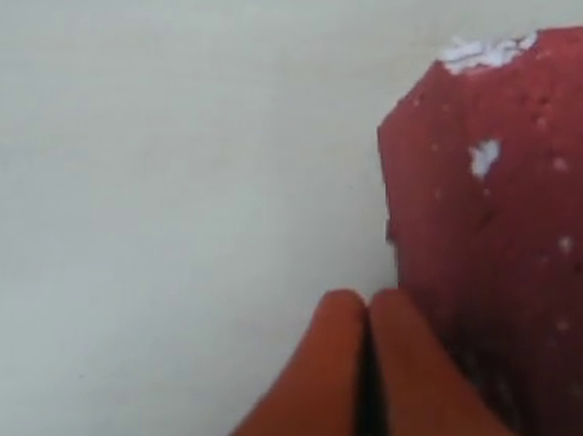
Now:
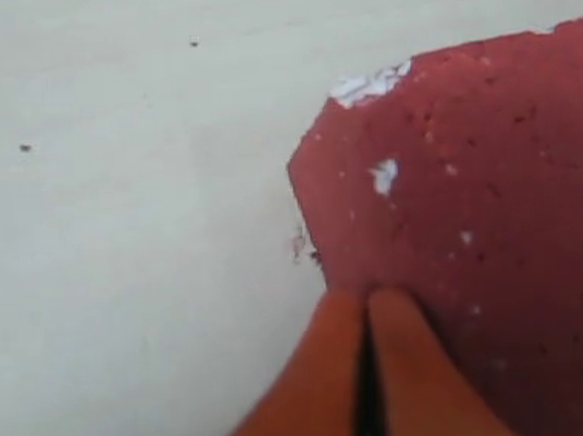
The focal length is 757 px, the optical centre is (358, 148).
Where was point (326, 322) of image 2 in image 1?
on the gripper
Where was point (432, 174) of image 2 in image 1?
moved
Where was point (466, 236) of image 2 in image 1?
moved
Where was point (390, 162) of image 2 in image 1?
moved
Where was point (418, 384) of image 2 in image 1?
on the gripper
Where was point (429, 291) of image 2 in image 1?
moved
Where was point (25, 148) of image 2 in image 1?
out of view
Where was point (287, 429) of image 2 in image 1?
on the gripper
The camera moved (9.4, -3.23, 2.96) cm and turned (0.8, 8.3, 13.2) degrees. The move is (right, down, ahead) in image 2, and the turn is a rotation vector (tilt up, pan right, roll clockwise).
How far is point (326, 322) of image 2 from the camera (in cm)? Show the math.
Same point in image 1: it moves with the camera, so can't triangulate
Depth by eye ≈ 10.3 cm
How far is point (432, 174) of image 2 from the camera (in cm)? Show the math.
Same point in image 1: it moved, so can't triangulate
Depth by eye ≈ 11.6 cm
